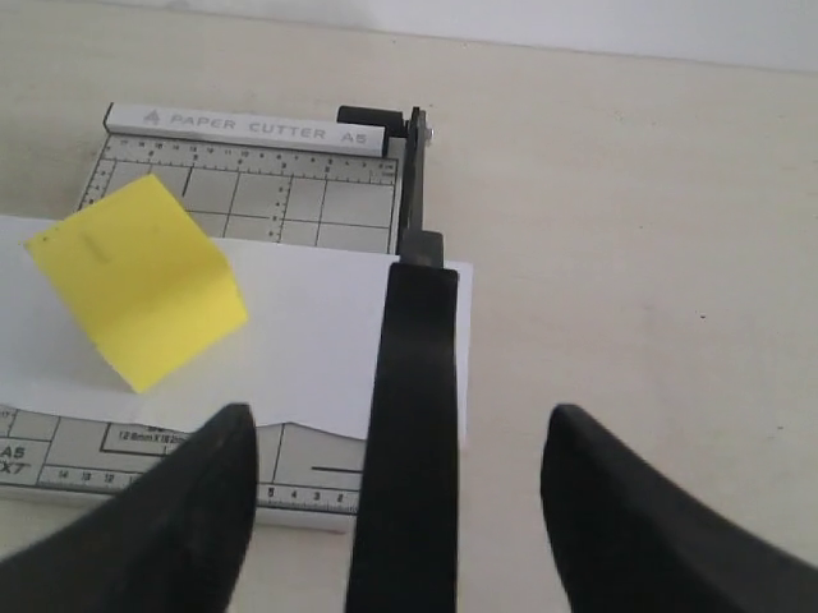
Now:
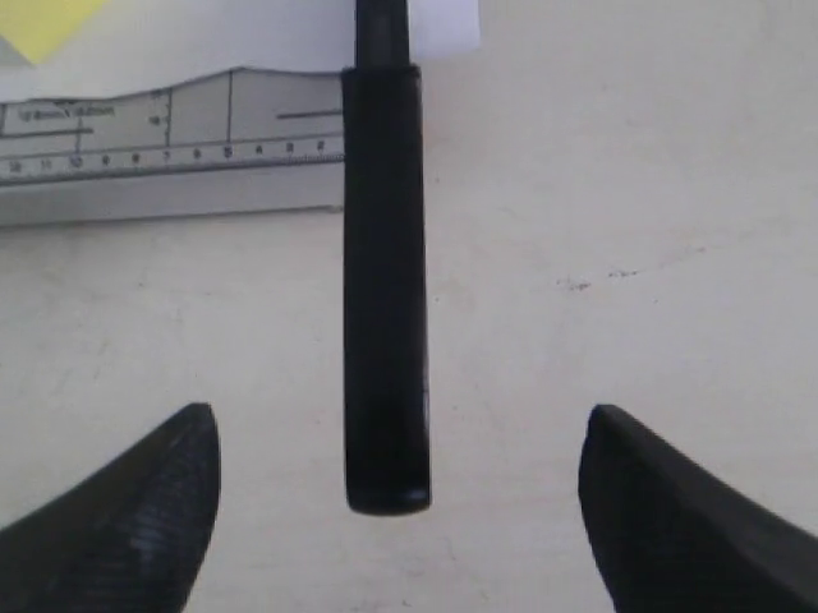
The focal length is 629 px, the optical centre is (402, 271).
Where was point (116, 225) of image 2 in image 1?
hidden
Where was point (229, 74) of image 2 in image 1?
[282, 426]
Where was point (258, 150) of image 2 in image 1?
[294, 494]
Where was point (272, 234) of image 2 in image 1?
[285, 543]
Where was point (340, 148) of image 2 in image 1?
[355, 503]
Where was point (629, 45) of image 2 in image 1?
hidden
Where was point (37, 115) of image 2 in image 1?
[133, 436]
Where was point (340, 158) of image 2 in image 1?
[354, 512]
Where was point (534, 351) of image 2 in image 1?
out of view
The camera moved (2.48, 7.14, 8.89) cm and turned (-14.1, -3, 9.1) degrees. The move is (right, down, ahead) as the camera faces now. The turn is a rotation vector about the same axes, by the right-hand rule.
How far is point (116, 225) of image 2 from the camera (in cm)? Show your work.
Match in image 1: hidden, so can't triangulate
Depth ≈ 24.3 cm
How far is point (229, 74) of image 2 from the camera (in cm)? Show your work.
Match in image 1: (282, 426)
Lens distortion: small
Without the rotation = (282, 426) rotated by (14.1, 3, -9.1) degrees = (332, 282)
Shift in y = 282 − 74 = 208 px
Pixels from centre = 282 − 271 = 11 px
Depth = (focal length × move down − pixels from centre × move ahead) / shift = (629 × 7.14 − 11 × 8.89) / 208 = (4491.06 − 97.79) / 208 = 4393.27 / 208 = 21.1 cm
